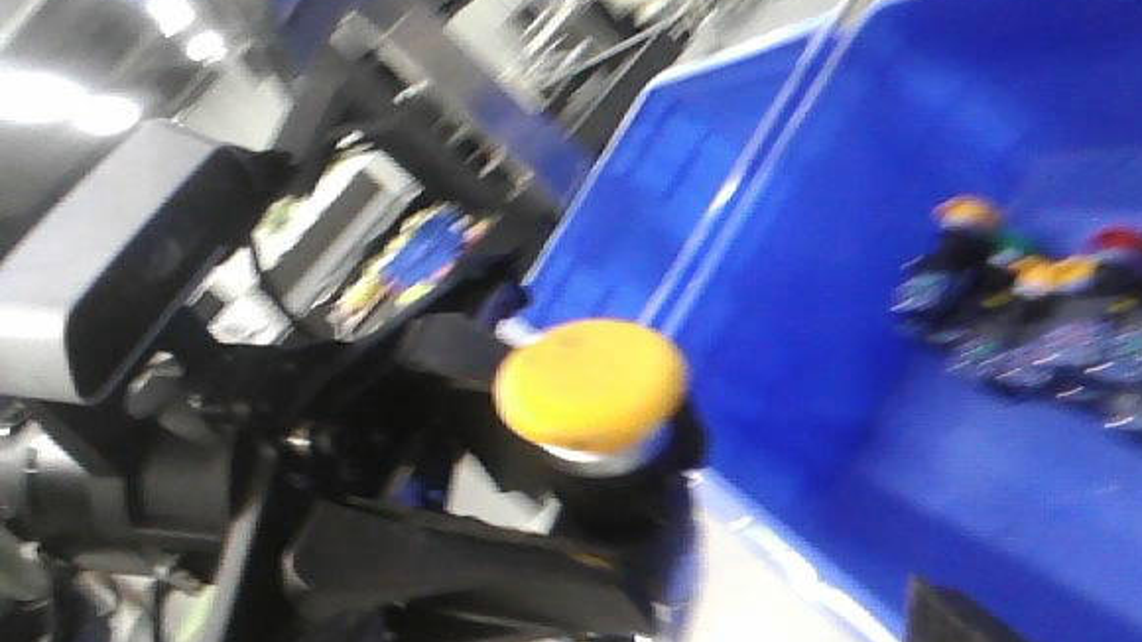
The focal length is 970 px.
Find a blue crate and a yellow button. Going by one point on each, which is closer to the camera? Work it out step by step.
Blue crate: at (1070, 87), depth ≈ 56.2 cm
Yellow button: at (597, 386), depth ≈ 18.9 cm
Comparison: 18.9 < 56.2
Closer to the camera: yellow button
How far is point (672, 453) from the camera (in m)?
0.204
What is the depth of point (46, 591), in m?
0.282
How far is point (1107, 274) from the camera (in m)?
0.470
